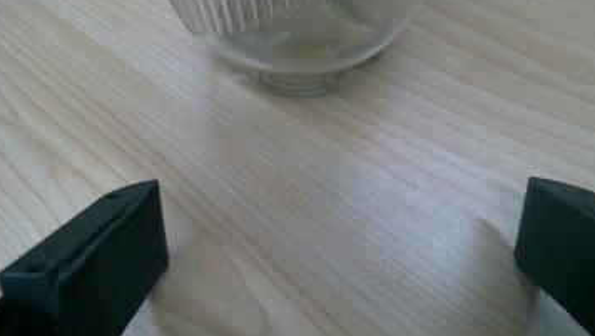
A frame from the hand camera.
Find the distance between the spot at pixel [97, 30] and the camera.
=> about 5.3 in
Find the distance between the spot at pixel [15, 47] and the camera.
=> about 5.2 in
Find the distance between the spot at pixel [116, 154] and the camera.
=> about 4.4 in
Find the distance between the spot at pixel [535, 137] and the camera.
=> about 4.3 in
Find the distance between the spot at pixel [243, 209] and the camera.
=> about 4.0 in
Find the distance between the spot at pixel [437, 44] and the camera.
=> about 5.1 in
